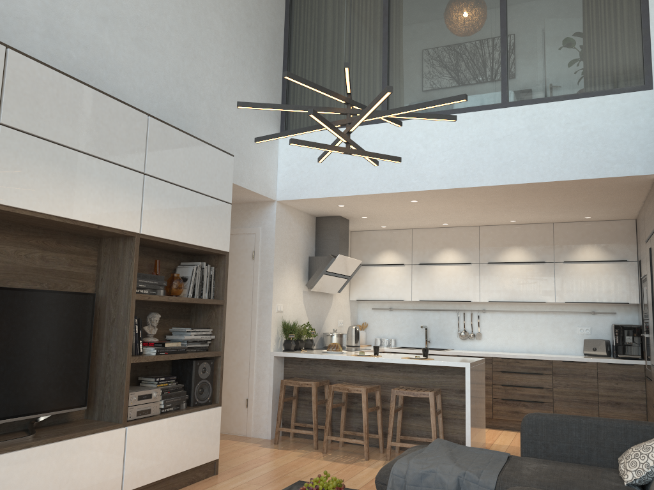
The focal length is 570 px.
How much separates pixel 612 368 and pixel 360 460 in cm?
305

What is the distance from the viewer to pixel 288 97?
19.9ft

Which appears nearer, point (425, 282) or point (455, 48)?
point (455, 48)

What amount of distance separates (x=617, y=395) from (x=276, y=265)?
384 centimetres

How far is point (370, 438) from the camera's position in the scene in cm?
538

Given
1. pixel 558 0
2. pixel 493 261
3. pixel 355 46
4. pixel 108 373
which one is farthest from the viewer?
pixel 493 261

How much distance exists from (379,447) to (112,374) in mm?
2640

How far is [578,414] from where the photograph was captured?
20.0 ft

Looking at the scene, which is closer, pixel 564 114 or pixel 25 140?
pixel 25 140

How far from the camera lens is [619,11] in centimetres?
480

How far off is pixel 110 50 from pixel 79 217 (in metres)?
1.37

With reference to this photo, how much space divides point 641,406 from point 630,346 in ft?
2.71

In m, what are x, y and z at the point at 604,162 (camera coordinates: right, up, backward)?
(2.28, 0.68, -4.65)

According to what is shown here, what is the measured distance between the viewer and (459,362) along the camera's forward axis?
4944 mm

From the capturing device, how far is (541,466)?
3.12 m

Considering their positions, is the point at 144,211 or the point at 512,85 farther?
the point at 512,85

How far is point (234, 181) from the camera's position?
204 inches

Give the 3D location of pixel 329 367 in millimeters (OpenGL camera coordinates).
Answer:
(22, -1227, -5653)

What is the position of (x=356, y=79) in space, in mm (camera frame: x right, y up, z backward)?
(295, 1684, -5755)

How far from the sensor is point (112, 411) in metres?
3.47

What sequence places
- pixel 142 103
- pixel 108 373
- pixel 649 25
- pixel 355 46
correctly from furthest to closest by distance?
1. pixel 355 46
2. pixel 649 25
3. pixel 142 103
4. pixel 108 373

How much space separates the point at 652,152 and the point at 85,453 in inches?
180

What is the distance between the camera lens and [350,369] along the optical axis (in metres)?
5.56
